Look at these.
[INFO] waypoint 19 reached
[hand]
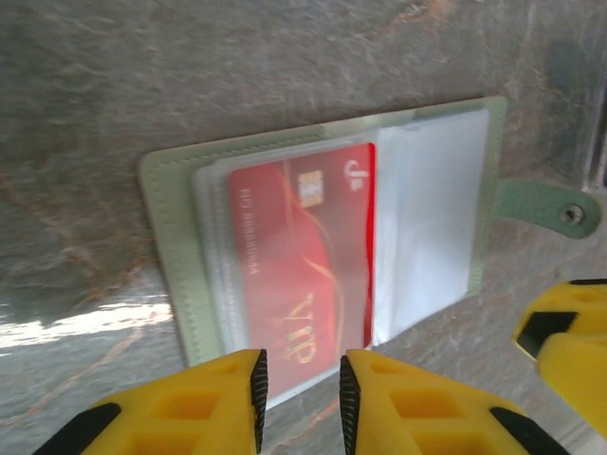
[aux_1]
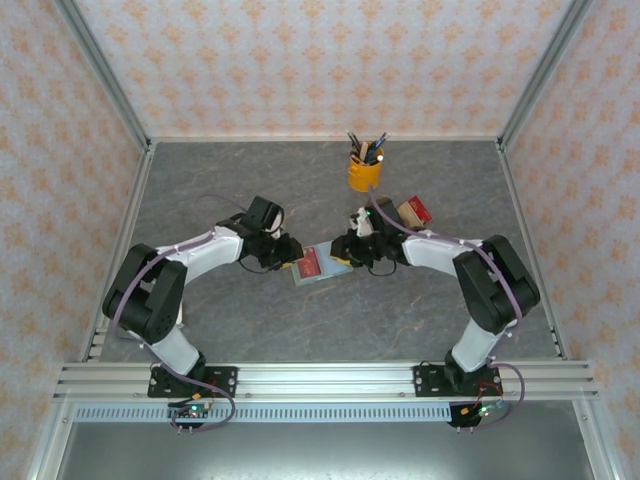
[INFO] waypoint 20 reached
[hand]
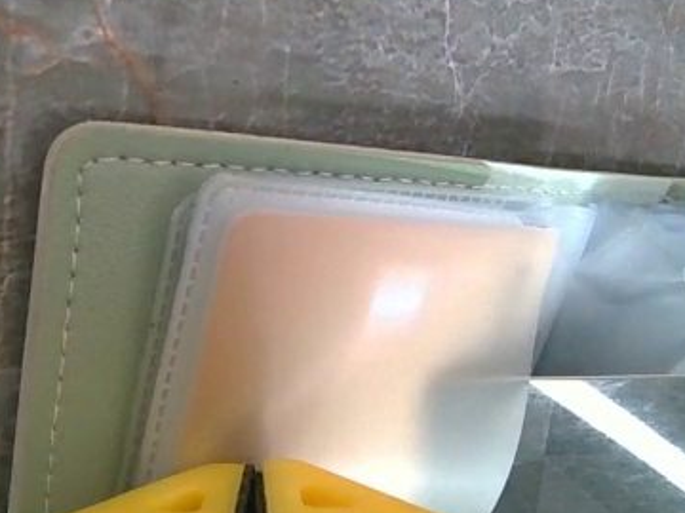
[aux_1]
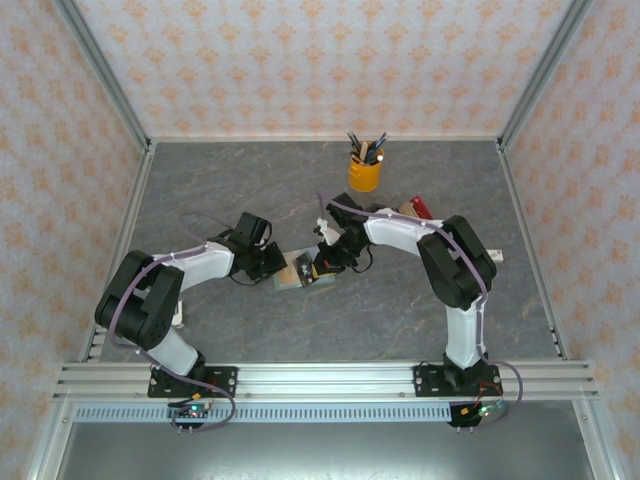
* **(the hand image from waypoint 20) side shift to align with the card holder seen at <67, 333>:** 0.02 meters left
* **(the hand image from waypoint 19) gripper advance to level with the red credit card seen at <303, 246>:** 0.05 meters
